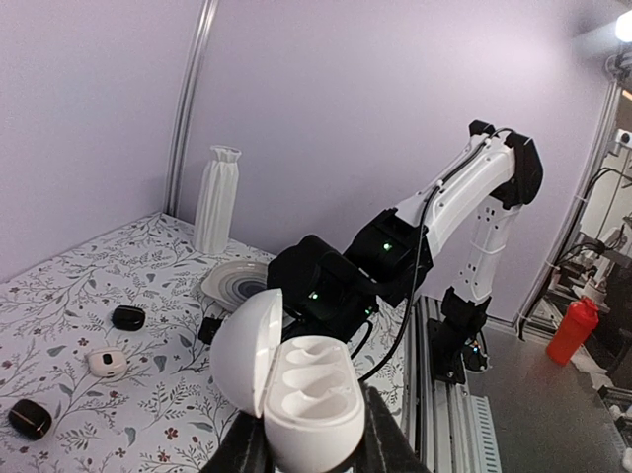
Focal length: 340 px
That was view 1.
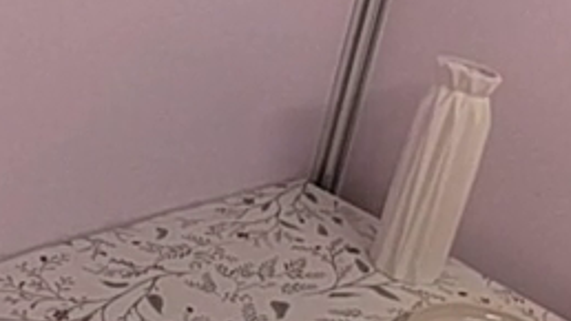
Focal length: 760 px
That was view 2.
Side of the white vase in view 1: left.
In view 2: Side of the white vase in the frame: right.
